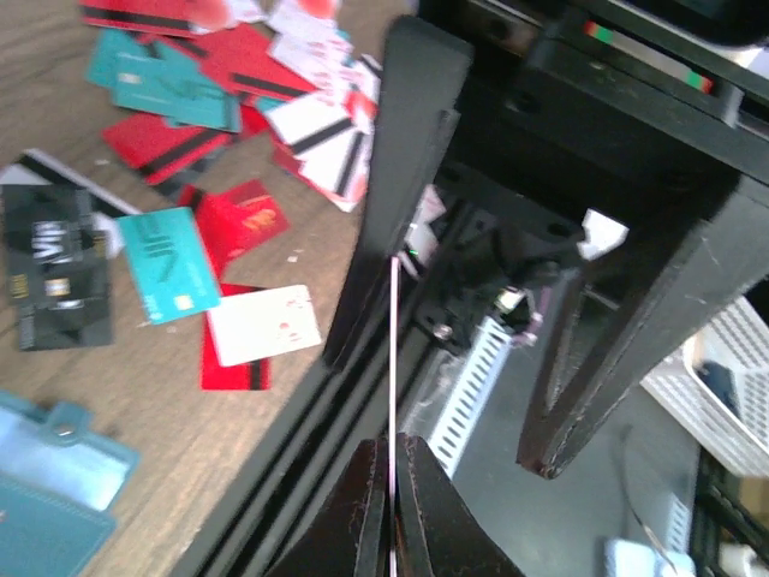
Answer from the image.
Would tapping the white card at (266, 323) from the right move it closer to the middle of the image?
no

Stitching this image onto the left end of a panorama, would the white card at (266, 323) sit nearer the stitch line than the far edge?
no

